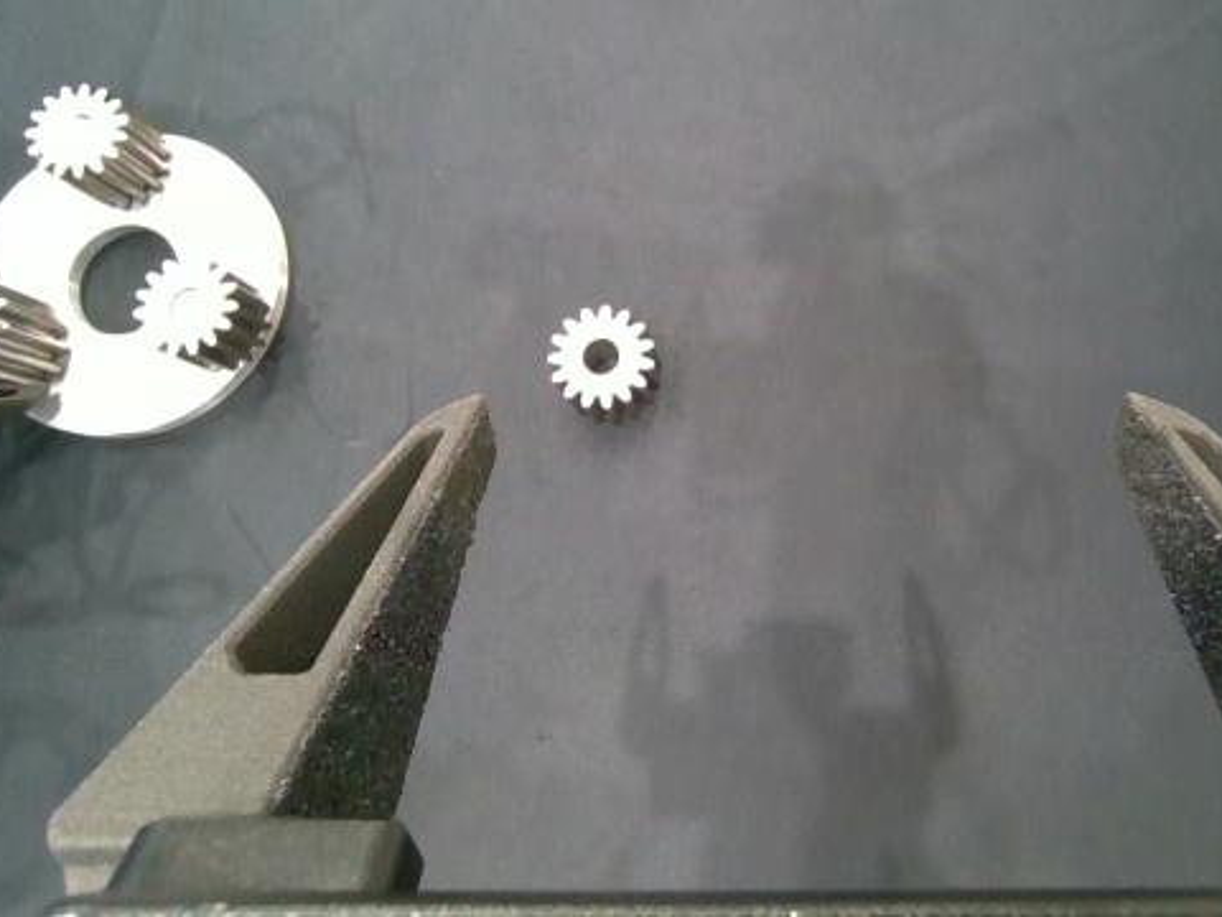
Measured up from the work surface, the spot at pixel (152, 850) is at 27 cm.
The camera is 33 cm above the work surface.
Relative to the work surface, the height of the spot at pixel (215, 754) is 26 cm.
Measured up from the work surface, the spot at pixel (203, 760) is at 26 cm.
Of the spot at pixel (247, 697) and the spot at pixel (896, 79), the spot at pixel (247, 697) is higher.
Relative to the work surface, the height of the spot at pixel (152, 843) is 27 cm.
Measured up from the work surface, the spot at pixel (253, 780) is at 26 cm.
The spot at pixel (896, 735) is 0 cm above the work surface.
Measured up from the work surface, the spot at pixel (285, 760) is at 26 cm.
